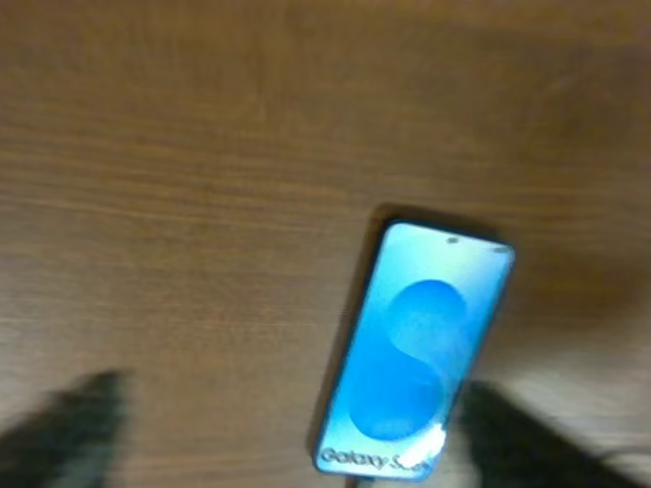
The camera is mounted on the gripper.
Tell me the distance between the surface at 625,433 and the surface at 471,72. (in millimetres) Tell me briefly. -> The distance separating the surface at 625,433 and the surface at 471,72 is roughly 270 mm.
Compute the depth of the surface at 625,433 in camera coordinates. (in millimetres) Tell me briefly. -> The z-distance from the camera to the surface at 625,433 is 312 mm.
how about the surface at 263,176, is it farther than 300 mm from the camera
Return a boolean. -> false
